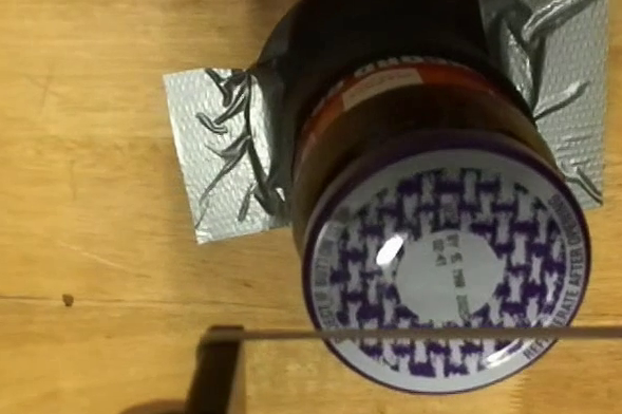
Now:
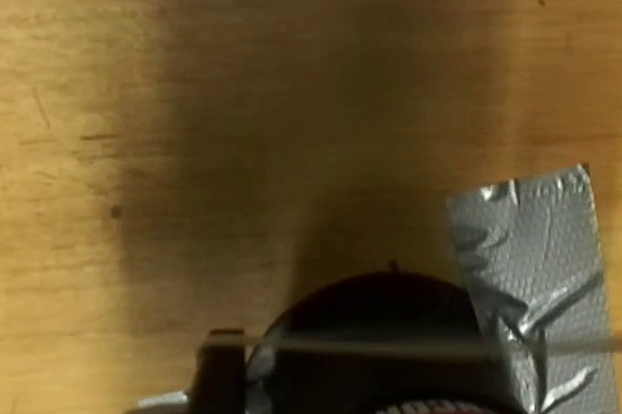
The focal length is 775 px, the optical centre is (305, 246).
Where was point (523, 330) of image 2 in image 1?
[524, 35]
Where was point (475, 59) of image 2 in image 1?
out of view
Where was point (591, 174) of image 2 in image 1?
out of view
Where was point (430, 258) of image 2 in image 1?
out of view
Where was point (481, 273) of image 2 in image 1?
out of view
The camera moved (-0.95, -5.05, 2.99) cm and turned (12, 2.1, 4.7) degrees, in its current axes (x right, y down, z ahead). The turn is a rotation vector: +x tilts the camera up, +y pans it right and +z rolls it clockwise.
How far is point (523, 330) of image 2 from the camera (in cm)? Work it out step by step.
Match in image 1: (524, 35)
Lens distortion: small
Without the rotation = (524, 35) rotated by (-12, -2.1, -4.7) degrees = (476, 188)
Parallax in y = 188 - 330 = -142 px
Pixels from centre = 188 - 246 = -58 px
Depth = (focal length * move down - pixels from centre * move ahead) / parallax = (775 * (-5.05) - (-58) * 2.99) / (-142) = (-3913.75 - (-173.42)) / (-142) = -3740.33 / (-142) = 26.3 cm
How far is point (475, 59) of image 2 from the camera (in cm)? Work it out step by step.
Match in image 1: out of view, so can't triangulate
Estimated depth ~ 24.3 cm
